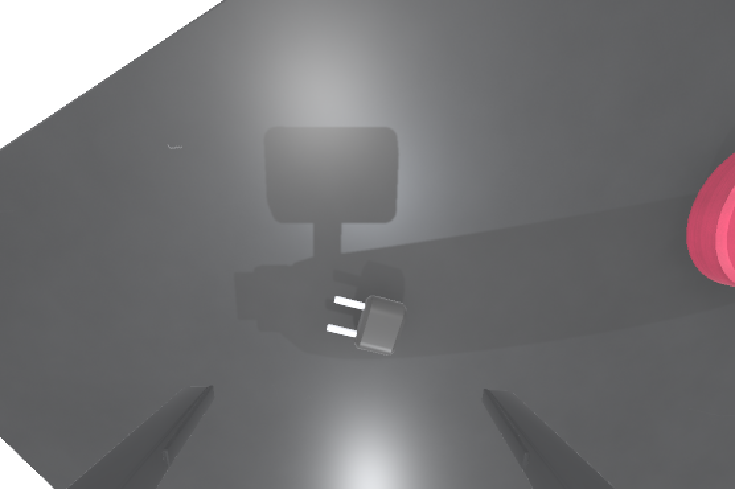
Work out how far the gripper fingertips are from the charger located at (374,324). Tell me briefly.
Around 9.9 cm to the charger located at (374,324).
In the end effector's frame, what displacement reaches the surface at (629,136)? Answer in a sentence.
The move is 15.6 cm to the right, 8.6 cm up and 11.5 cm forward.
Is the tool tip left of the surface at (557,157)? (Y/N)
Y
